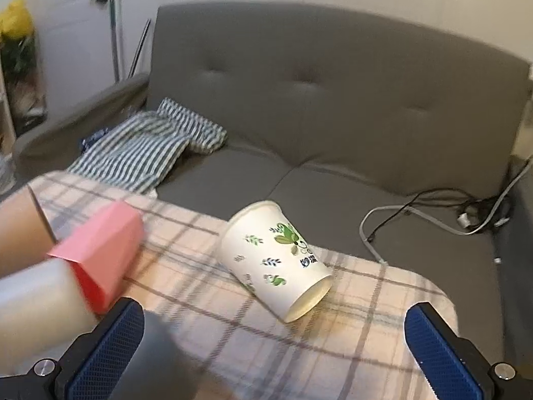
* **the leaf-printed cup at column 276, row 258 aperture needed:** 6.0 cm
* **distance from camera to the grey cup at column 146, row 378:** 14.1 cm
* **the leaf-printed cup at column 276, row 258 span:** 10.3 cm
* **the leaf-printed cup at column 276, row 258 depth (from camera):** 22.8 cm
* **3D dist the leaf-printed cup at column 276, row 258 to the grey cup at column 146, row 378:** 12.4 cm
